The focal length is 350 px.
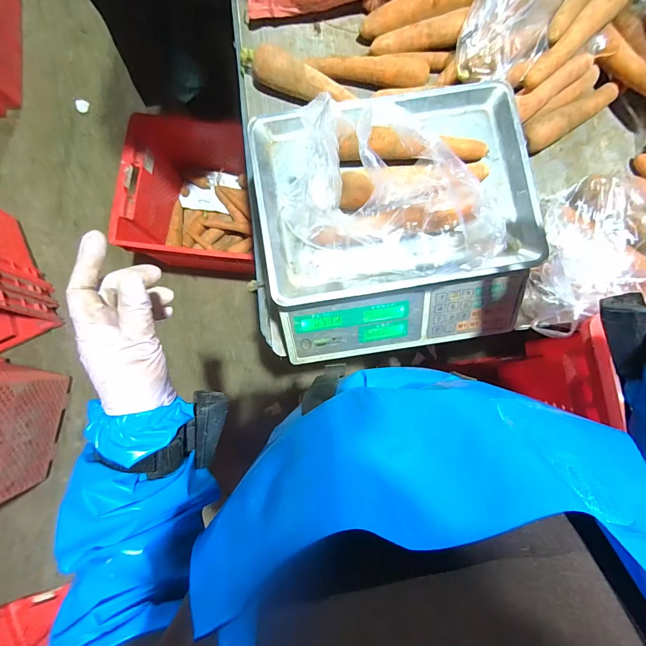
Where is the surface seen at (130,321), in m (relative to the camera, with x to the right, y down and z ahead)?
(-0.141, -0.001, 0.255)

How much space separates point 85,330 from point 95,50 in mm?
1907

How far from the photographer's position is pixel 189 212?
4.469 ft

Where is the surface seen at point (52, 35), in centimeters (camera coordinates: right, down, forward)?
(-122.7, -130.3, 158.4)

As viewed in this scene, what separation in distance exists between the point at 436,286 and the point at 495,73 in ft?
1.097

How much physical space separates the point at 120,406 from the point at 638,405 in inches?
16.85

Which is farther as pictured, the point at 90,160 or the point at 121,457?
the point at 90,160

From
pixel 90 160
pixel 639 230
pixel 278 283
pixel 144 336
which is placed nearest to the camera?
pixel 144 336

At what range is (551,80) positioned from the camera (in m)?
0.517

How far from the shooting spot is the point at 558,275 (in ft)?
1.508

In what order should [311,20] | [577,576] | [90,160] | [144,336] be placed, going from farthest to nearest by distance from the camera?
[90,160]
[311,20]
[144,336]
[577,576]

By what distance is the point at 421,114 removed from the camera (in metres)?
0.462

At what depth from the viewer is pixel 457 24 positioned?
574 mm

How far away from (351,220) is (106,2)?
2.286 ft

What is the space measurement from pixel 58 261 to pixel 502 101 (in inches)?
64.99

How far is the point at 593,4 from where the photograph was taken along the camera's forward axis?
52.4cm

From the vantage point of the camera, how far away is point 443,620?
15.5cm

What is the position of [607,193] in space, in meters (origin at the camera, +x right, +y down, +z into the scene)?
(0.406, -0.185, 0.499)

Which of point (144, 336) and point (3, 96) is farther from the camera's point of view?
point (3, 96)

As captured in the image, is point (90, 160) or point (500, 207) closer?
point (500, 207)

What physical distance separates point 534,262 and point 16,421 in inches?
55.84

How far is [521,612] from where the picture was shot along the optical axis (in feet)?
0.496

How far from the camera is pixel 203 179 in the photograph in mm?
1356
